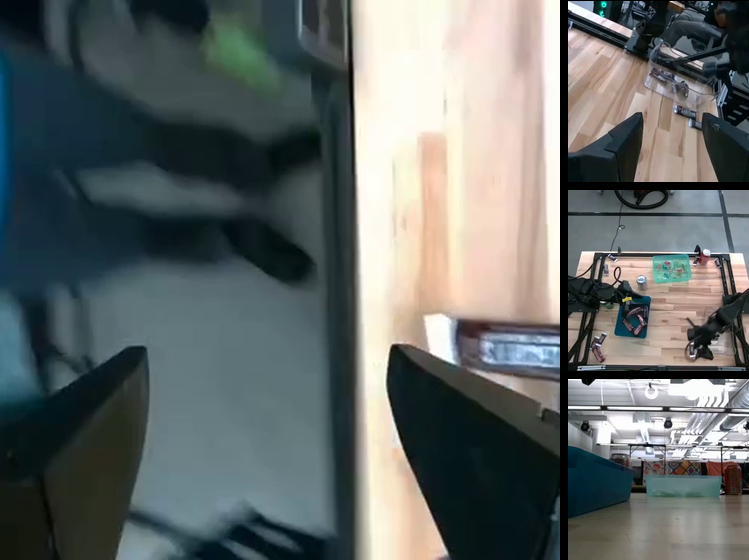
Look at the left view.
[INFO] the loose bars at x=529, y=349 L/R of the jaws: Right.
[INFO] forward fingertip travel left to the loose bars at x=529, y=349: 10.7 centimetres.
